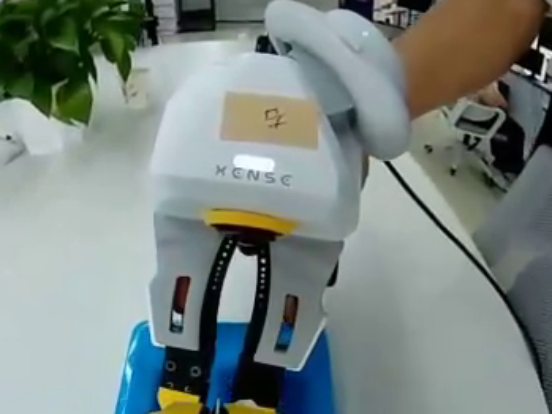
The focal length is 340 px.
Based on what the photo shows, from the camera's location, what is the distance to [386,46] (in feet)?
0.311

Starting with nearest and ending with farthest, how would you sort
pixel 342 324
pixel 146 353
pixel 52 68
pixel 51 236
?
1. pixel 146 353
2. pixel 342 324
3. pixel 51 236
4. pixel 52 68

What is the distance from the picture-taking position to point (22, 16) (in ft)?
1.077

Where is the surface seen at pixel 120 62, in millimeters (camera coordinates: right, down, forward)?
(-236, -245, 467)

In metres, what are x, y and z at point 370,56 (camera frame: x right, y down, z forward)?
(0.030, -0.046, 0.092)

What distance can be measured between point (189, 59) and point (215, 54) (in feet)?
0.370

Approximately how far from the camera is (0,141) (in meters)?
0.462

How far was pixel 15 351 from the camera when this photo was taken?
199mm

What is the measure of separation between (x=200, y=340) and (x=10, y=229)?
0.351 m

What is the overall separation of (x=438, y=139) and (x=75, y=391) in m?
2.982

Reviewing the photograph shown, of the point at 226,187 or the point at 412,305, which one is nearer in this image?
the point at 226,187

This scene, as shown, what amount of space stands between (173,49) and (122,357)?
139.7 cm

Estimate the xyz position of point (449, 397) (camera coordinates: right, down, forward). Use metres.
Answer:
(0.148, 0.141, 0.211)

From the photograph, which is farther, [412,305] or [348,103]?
[412,305]

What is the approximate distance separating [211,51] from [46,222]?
3.655 feet

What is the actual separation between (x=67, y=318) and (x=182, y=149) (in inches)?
9.61

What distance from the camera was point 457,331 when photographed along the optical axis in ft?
0.866

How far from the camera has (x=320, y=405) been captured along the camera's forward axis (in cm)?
16.4

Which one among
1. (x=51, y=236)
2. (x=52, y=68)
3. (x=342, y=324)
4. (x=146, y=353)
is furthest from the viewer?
(x=52, y=68)

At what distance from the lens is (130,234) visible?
33.5 cm

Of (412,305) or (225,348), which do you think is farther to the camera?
(412,305)

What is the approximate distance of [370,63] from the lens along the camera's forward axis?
0.092 m

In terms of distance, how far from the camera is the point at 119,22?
411mm
